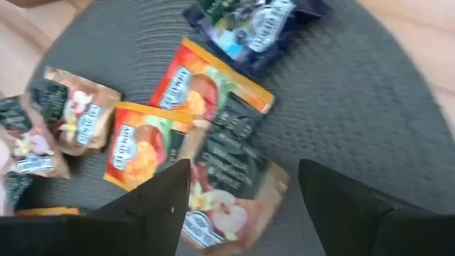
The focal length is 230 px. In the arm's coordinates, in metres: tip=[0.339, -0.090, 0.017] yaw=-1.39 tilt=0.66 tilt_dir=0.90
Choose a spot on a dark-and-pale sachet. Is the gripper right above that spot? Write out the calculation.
Dark-and-pale sachet: at (231, 167)
Spot straight below the gripper: (257, 167)
Gap right in the picture ≈ -0.015 m
Gap up in the picture ≈ 0.000 m
Picture right, in the arm's axes = (cos(yaw), sin(yaw)) = (cos(-1.39), sin(-1.39)) = (0.180, -0.984)
Picture up, in the arm's axes = (-sin(yaw), cos(yaw)) = (0.984, 0.180)
Move = gap right · picture right + gap up · picture up = -0.015 · (0.180, -0.984) + 0.000 · (0.984, 0.180) = (-0.003, 0.015) m
Goal = tip + move = (0.339, -0.090) + (-0.003, 0.015) = (0.336, -0.075) m
Length of the move = √((-0.003)² + 0.015²) = 0.015 m
Lined up (within 0.02 m)? 0.015 < 0.02, so yes
